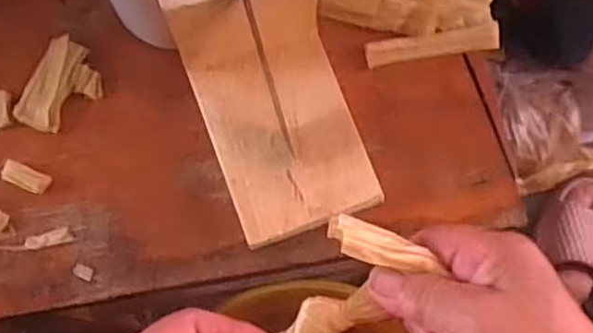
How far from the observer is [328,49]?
0.422 meters

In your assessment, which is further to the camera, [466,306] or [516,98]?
[516,98]

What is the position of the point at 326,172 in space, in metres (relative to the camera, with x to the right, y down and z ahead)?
(0.016, 0.003, 0.391)

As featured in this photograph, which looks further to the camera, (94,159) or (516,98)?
(516,98)

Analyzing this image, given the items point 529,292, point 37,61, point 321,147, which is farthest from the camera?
point 37,61

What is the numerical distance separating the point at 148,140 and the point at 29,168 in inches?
2.60

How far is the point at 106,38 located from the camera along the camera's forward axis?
0.431 meters

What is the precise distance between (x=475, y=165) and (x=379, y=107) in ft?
0.206

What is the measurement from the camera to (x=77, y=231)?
0.404 meters

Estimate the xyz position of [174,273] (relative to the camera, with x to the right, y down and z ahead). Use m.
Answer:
(-0.065, 0.057, 0.395)

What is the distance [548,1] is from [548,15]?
0.027 meters

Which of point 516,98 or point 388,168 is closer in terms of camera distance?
point 388,168

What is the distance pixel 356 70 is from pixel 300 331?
16.4cm

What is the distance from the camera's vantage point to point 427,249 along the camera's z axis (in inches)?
12.89

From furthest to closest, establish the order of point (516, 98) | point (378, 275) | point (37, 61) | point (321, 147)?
1. point (516, 98)
2. point (37, 61)
3. point (321, 147)
4. point (378, 275)

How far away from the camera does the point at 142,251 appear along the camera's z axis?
39.5 cm

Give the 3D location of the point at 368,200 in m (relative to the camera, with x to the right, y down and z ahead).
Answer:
(0.038, 0.018, 0.386)

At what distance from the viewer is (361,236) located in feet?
1.048

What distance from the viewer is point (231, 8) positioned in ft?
1.205

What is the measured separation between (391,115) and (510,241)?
12.1cm

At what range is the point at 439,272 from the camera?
32.4cm

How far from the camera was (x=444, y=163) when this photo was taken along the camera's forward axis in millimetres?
403

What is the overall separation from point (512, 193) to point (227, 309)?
25.5 centimetres
